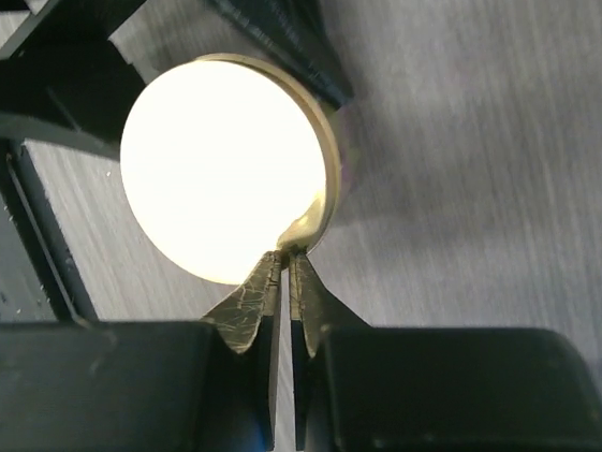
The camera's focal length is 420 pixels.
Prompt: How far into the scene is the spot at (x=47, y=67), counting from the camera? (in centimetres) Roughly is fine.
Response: Around 16 centimetres.

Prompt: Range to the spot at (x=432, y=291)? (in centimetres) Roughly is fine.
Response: It's roughly 21 centimetres from the lens.

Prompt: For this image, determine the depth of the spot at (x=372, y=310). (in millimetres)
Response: 220 millimetres, roughly.

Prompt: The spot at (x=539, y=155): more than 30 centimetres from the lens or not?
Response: no

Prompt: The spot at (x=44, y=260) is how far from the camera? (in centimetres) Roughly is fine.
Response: Somewhere near 31 centimetres.

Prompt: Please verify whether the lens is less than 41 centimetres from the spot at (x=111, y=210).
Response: yes

